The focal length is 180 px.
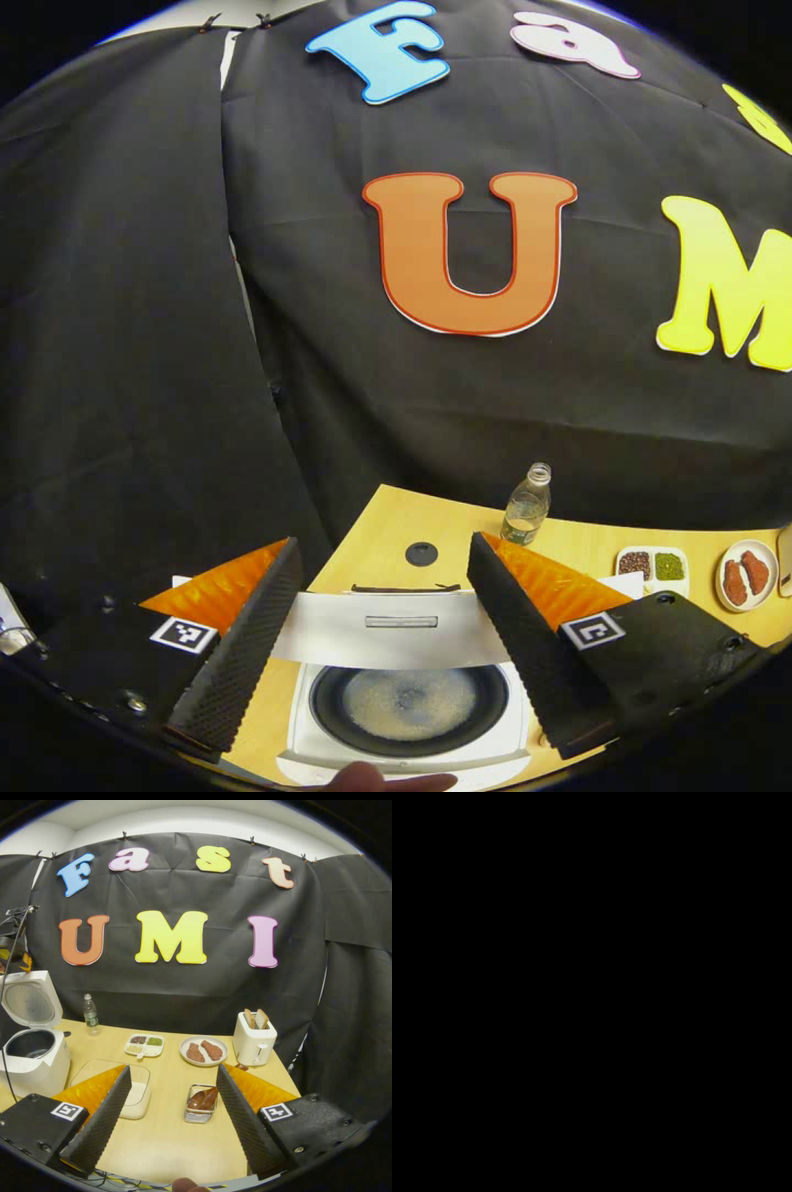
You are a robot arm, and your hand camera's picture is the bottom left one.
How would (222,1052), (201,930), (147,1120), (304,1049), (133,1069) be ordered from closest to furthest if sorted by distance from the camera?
(147,1120), (133,1069), (222,1052), (201,930), (304,1049)

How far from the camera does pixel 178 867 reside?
2.378ft

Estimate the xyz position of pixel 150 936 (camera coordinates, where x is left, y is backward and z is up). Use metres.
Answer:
(0.219, -0.820, 0.341)

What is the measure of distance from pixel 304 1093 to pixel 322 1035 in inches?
17.91

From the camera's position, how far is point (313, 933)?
0.83 m

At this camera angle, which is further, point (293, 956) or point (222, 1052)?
point (293, 956)

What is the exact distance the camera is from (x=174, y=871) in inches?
28.73

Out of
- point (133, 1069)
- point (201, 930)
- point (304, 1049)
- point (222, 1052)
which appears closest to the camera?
point (133, 1069)

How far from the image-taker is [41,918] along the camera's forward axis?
0.64m

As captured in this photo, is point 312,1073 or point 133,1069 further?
point 312,1073

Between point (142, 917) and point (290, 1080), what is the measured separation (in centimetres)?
104.7

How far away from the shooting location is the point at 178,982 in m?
0.89

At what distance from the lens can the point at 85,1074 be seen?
470mm

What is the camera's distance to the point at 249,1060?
1.971ft

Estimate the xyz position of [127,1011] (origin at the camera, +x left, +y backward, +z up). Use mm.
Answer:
(365, -898, -92)

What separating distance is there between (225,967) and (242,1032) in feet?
1.31

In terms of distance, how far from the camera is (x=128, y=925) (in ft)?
2.57

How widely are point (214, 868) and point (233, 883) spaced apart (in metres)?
0.15

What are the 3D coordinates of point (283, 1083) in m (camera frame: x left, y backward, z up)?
(-0.328, -0.506, -0.349)

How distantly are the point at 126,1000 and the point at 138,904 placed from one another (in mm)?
586

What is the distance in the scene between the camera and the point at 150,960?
852mm

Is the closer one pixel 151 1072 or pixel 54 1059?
pixel 54 1059

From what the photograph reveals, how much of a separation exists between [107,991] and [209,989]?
1.784 ft
